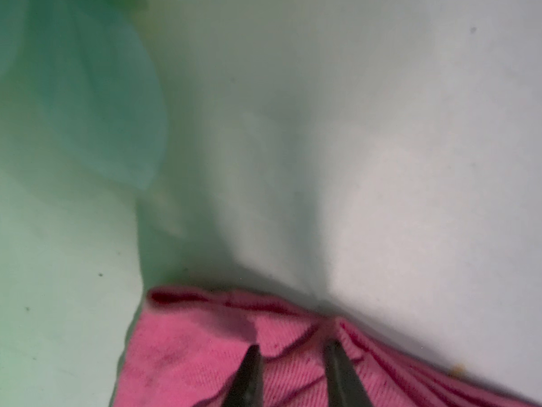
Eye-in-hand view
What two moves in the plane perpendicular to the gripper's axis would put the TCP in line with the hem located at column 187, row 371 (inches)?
left: 1.5 inches, down: 0.9 inches
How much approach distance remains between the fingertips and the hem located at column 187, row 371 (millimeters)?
9 millimeters
